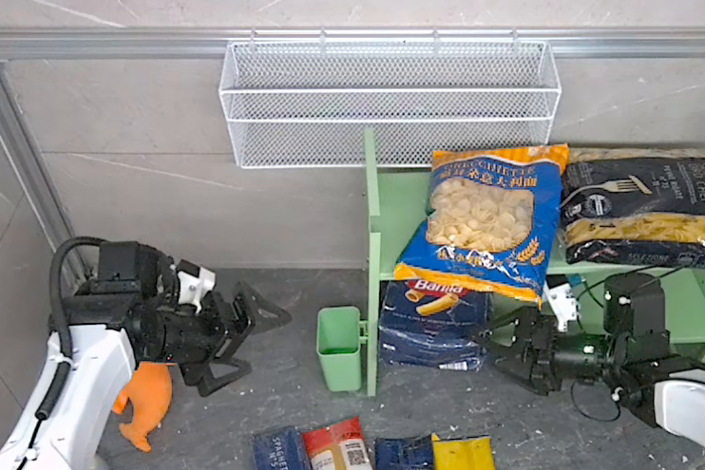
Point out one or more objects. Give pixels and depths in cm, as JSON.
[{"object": "dark penne pasta bag", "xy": [624, 208], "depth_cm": 83.5}, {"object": "blue orecchiette pasta bag", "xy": [491, 216], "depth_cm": 82.3}, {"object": "white wire mesh basket", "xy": [270, 86], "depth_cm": 93.5}, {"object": "green two-tier shelf", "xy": [382, 241], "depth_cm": 79.8}, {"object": "small green cup", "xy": [341, 358], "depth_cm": 100.6}]
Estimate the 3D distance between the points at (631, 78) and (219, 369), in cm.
75.1
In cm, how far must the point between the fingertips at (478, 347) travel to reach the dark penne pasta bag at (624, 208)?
24.5
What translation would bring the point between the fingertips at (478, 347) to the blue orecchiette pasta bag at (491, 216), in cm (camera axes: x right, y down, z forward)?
0.7, -15.9, -5.9
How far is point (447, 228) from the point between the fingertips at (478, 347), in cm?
16.7
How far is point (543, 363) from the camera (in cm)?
79.2
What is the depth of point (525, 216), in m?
0.837
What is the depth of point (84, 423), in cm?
53.6
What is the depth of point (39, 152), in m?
1.081
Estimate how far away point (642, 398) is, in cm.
71.9
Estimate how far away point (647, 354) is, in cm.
75.9
